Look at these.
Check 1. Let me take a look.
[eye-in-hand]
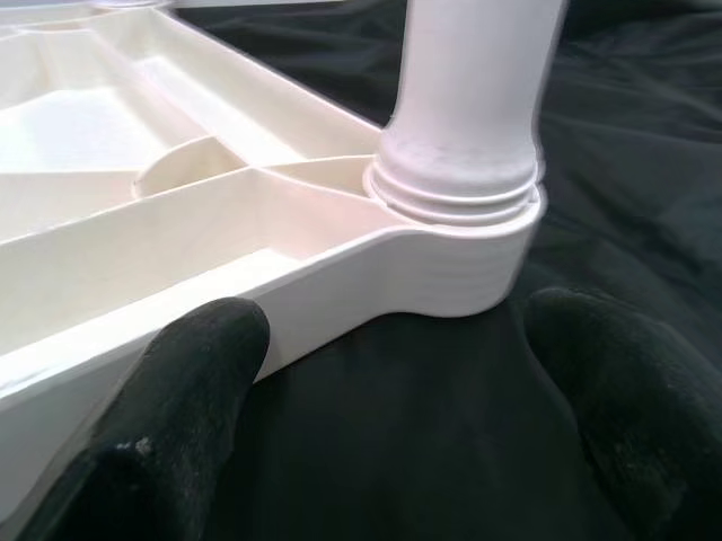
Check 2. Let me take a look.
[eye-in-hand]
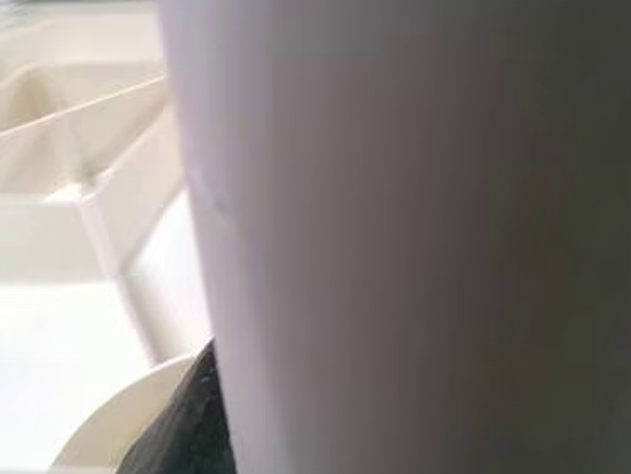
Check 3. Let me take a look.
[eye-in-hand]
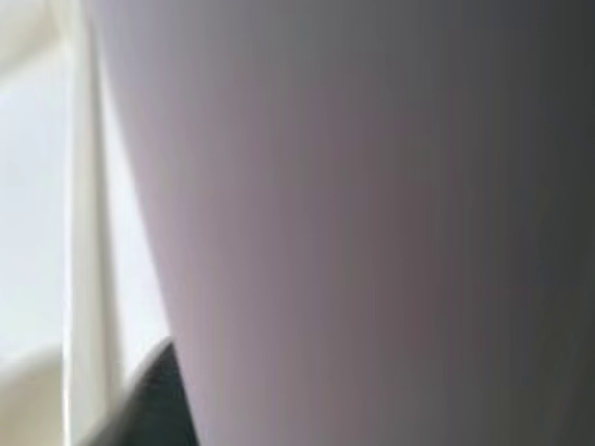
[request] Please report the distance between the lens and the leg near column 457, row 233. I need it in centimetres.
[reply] approximately 4.4 cm
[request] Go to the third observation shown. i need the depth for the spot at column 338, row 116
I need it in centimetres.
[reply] approximately 4.2 cm
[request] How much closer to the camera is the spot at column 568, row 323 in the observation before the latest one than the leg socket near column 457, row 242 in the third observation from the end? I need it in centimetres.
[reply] 7.0 cm
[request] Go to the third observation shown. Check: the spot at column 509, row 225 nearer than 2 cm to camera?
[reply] no
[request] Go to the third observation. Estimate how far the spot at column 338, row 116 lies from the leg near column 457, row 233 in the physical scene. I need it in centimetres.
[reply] approximately 1.2 cm
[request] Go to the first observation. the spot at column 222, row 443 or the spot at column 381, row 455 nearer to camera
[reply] the spot at column 222, row 443
